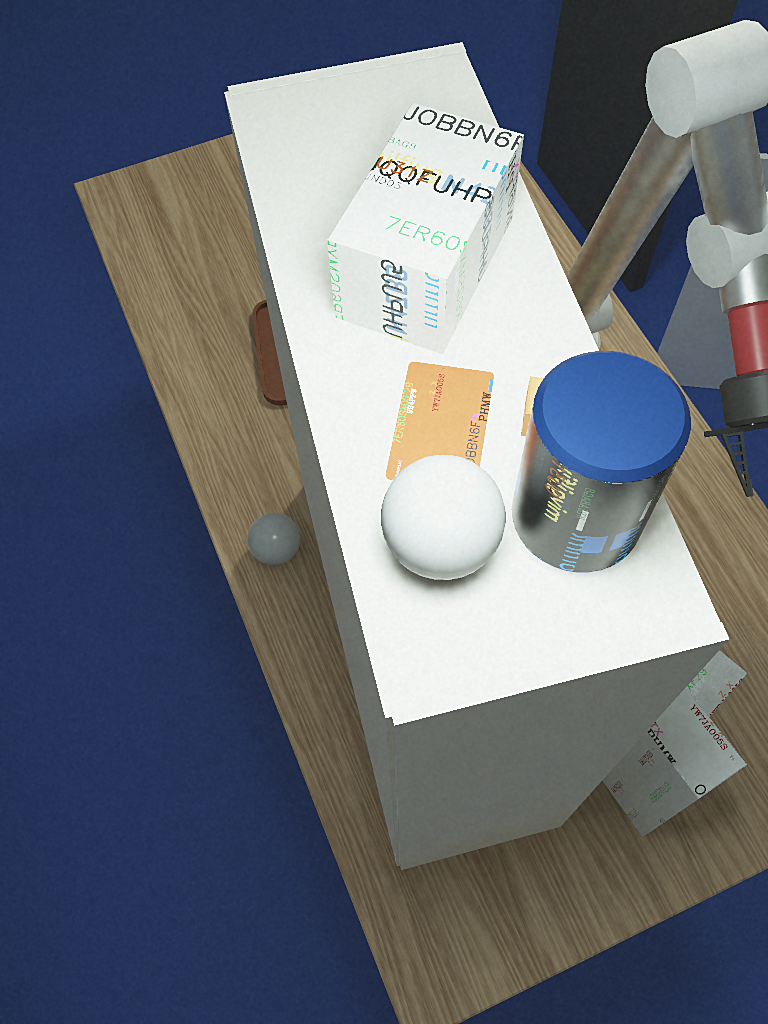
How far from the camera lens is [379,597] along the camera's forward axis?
0.517 m

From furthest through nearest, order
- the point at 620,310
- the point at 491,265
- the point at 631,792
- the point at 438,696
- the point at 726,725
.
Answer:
1. the point at 620,310
2. the point at 726,725
3. the point at 631,792
4. the point at 491,265
5. the point at 438,696

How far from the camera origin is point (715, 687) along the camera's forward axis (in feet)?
3.671

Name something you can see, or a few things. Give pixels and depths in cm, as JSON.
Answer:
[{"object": "ball", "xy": [443, 517], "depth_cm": 46.8}]

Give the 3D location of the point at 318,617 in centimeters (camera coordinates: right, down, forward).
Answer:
(-8.2, 13.2, 117.2)

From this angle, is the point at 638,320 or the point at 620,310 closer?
the point at 620,310

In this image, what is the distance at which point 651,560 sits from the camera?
1.718 feet

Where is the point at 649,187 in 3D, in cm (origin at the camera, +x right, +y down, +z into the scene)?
(26.7, -32.7, 94.4)

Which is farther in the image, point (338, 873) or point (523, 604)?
point (338, 873)

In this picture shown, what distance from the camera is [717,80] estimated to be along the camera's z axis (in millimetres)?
793

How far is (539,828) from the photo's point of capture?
1.017 metres

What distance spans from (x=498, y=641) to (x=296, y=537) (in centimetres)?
69.0

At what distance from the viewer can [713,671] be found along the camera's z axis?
3.701 feet

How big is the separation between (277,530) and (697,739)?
21.40 inches

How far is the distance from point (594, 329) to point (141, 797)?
1.365m

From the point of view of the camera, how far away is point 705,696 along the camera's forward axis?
1.114m

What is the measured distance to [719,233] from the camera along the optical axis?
93.4 cm

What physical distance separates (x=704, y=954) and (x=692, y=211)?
1.955m
